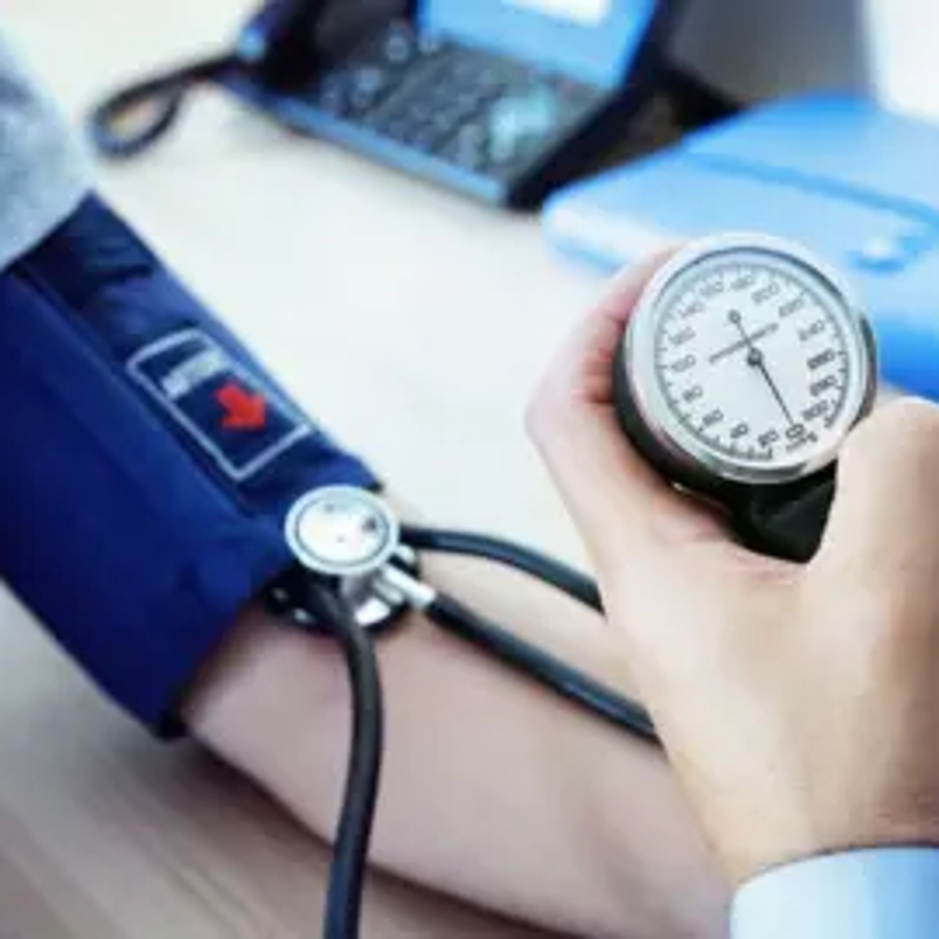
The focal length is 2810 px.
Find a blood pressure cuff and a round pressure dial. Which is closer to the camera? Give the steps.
Blood pressure cuff: at (116, 457), depth ≈ 84.8 cm
Round pressure dial: at (745, 363), depth ≈ 71.2 cm
Depths: 71.2 < 84.8
Closer: round pressure dial
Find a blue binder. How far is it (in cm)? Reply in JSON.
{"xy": [926, 255], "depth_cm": 102.1}
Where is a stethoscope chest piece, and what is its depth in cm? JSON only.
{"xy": [349, 554], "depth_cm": 84.0}
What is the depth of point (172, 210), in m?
1.171
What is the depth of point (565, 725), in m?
0.836
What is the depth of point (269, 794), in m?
0.843
